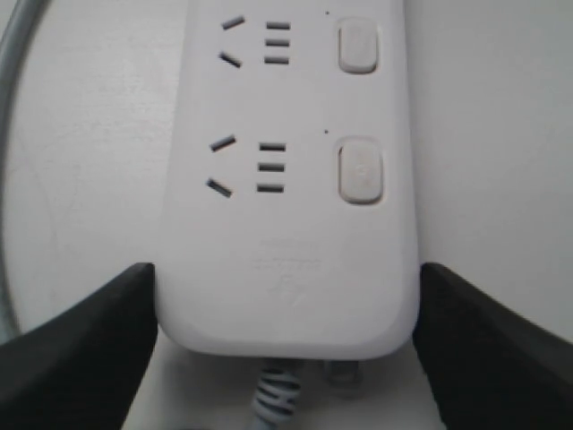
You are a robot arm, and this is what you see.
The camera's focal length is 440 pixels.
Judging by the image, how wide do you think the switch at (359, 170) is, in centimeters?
It's about 1.2 cm across.
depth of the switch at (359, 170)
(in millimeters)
122 mm, roughly.
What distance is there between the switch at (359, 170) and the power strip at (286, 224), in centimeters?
Around 2.5 cm, point to point.
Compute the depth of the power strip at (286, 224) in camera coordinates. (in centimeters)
It's 11.6 cm away.
